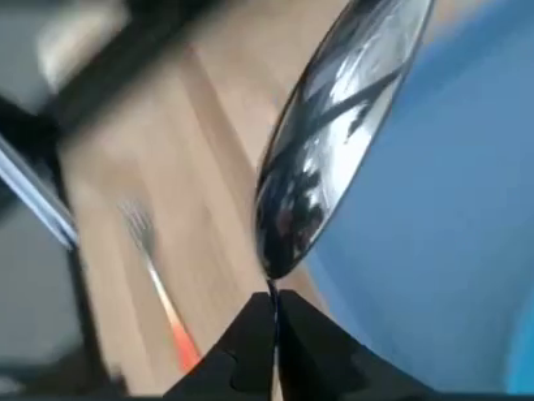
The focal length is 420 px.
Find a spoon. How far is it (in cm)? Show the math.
Pixel: (322, 143)
Edge pixels: (287, 105), (367, 147)
Size in pixels = sqrt((367 - 287)^2 + (147 - 105)^2) = 90 px
Actual size: about 2.0 cm
Distance = focal length * actual size / size in pixels = 420 * 2.0 / 90 = 9.3 cm
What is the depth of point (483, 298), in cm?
22.3
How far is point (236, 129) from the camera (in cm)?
35.2
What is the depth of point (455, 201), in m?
0.243
